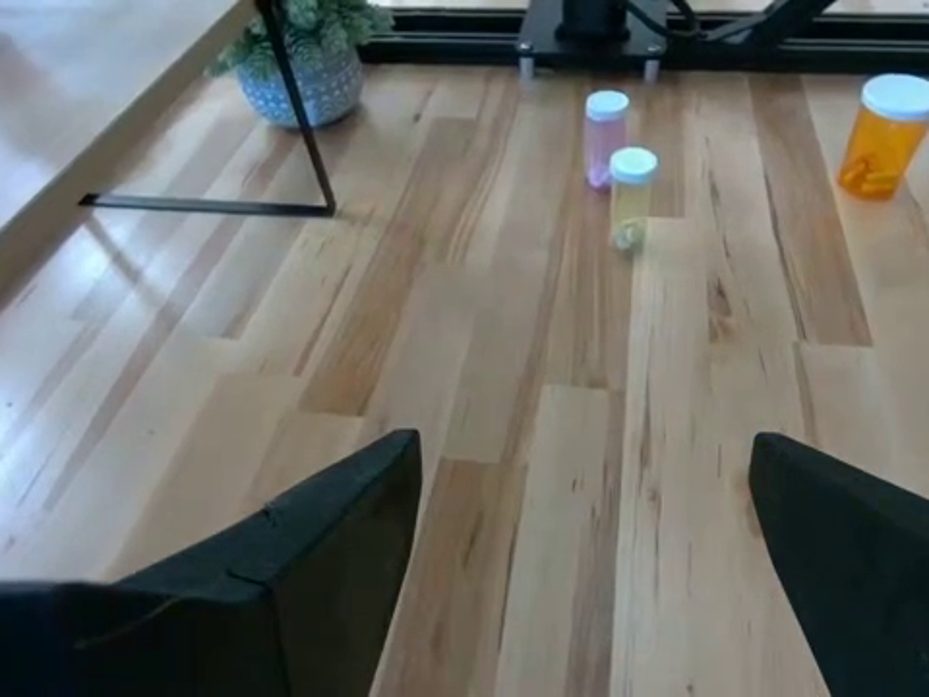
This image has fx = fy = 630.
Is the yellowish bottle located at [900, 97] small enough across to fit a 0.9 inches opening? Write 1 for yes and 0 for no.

0

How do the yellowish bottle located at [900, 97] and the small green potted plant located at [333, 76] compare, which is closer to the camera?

yellowish bottle

